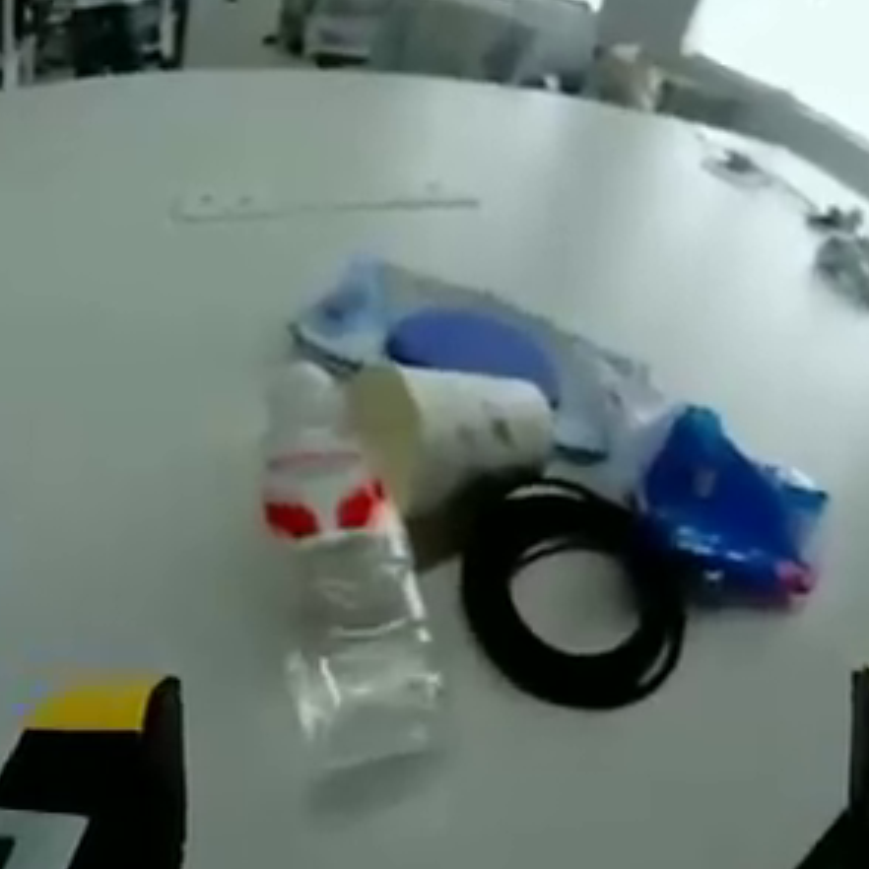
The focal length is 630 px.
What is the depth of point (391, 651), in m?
0.189
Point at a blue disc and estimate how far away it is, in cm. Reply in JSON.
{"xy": [447, 338], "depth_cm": 39.0}
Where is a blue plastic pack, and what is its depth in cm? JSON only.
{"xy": [737, 515], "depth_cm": 31.3}
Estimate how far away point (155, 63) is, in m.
2.279
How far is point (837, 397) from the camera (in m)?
0.513
